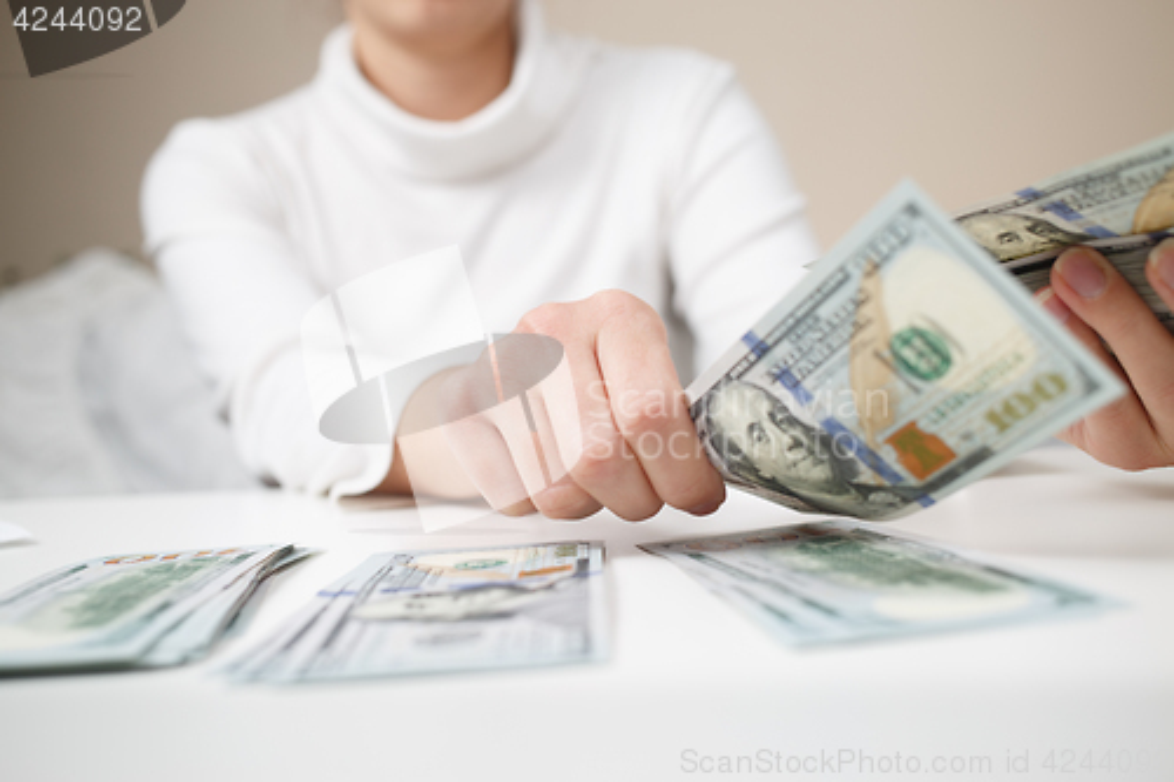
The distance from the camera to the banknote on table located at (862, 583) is 256 mm.
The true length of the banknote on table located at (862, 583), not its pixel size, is 145 mm.
